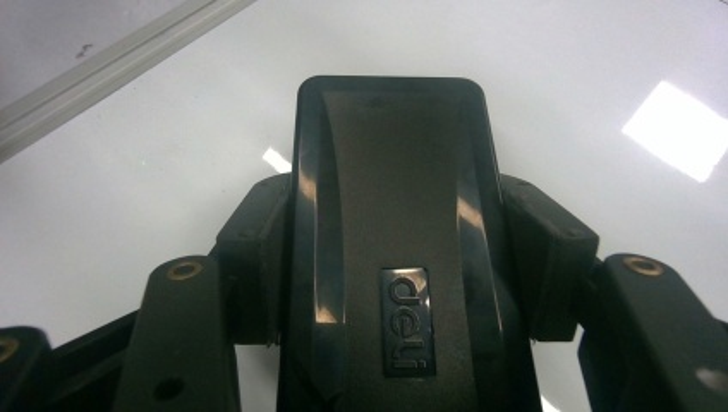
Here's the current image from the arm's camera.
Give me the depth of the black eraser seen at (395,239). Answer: Approximately 3.1 in.
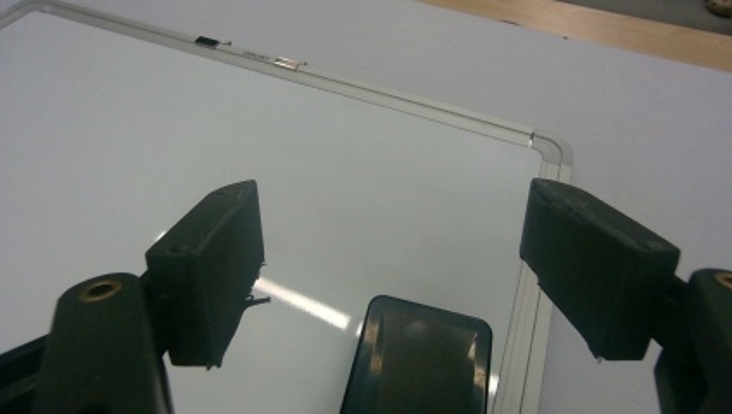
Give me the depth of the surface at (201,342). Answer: Approximately 2.8 in.
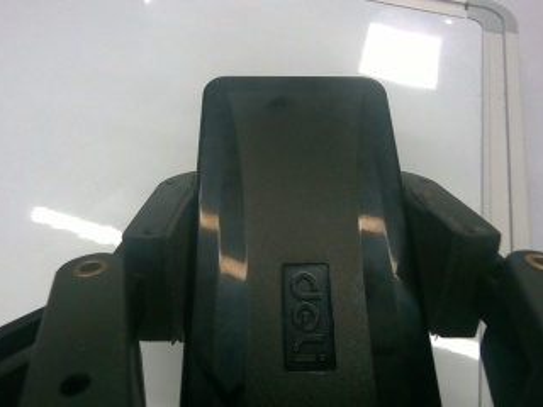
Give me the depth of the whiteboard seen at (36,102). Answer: Approximately 6.8 in.
